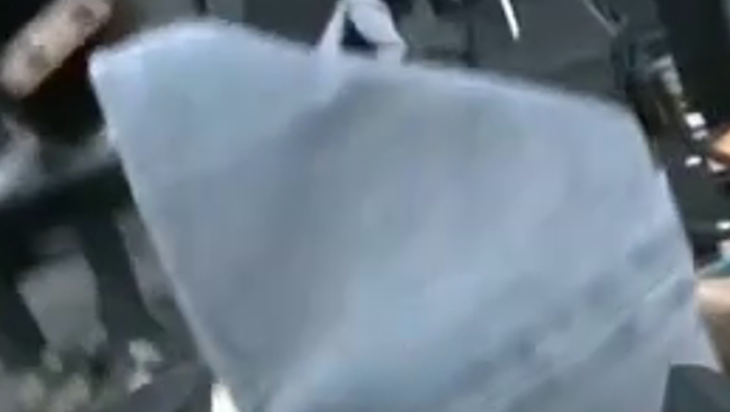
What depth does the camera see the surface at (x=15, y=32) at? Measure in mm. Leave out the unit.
243

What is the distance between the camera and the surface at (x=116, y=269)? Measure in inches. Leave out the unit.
108.5

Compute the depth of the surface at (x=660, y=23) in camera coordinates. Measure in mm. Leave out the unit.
1162

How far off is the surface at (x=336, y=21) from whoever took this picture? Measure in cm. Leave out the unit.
20.3

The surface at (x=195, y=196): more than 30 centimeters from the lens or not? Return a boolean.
false

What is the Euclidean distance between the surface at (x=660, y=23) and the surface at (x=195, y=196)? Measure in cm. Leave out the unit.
113.7

